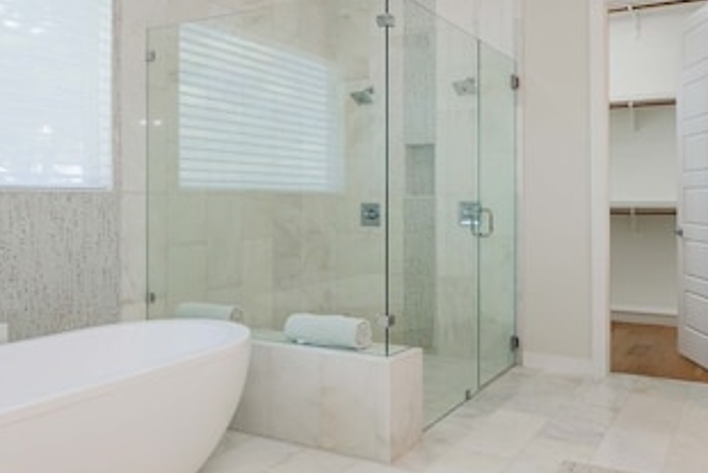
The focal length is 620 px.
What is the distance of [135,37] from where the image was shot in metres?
3.22

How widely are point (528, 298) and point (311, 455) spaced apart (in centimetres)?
181

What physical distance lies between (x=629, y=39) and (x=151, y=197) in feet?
13.2

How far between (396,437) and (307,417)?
43cm

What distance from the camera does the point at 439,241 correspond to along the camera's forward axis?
10.9ft

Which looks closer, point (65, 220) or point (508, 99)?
point (65, 220)

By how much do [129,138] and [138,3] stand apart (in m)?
0.70

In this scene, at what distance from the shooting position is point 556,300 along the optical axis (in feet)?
12.4

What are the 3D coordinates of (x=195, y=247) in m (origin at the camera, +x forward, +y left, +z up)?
(3.36, 0.80, -0.05)

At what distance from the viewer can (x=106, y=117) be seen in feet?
10.2

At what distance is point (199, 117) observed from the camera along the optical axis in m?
3.31

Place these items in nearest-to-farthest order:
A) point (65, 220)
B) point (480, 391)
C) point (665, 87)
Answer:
point (65, 220) < point (480, 391) < point (665, 87)

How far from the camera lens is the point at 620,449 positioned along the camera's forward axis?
2.65m

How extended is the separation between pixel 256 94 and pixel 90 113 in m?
0.78

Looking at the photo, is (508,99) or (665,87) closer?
(508,99)

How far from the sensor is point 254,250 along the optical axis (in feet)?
10.9

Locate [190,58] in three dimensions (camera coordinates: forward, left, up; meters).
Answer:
(3.28, 0.82, 0.94)

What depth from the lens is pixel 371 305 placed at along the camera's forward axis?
111 inches

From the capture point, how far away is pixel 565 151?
3.67 metres

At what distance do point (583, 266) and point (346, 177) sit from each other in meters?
1.63

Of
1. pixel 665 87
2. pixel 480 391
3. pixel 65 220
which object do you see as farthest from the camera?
pixel 665 87

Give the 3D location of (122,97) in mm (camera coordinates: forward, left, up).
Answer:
(3162, 1117, 702)

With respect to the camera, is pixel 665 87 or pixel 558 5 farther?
pixel 665 87
